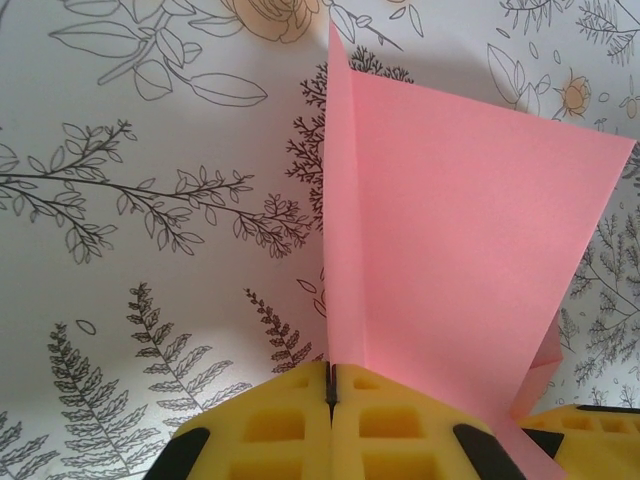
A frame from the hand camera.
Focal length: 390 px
Q: Compute the norm of the vector from the surface at (x=245, y=224) to the surface at (x=238, y=254).
A: It comes to 9mm.
Q: I'd like to know the distance between the surface at (x=372, y=137) and the surface at (x=528, y=231).
A: approx 58mm
Q: Depth of the surface at (x=137, y=360) from the viewer?
A: 101mm from the camera.
Q: How far into the scene is the surface at (x=573, y=237), counting from the camera?
A: Estimated at 126mm.
Q: Less than 70mm from the camera: is that where the surface at (x=528, y=231) is?
A: no
